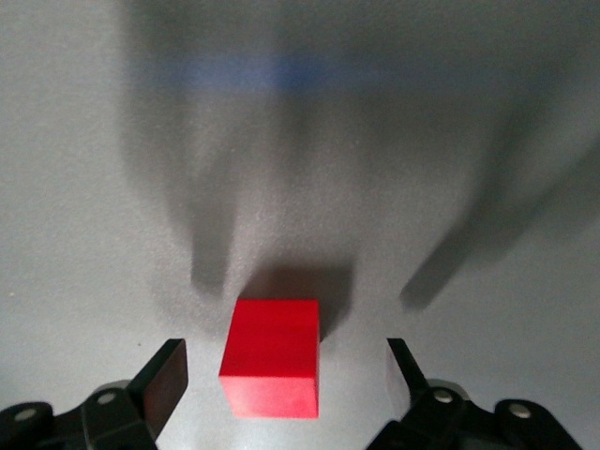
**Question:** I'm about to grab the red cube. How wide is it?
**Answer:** 3.6 cm

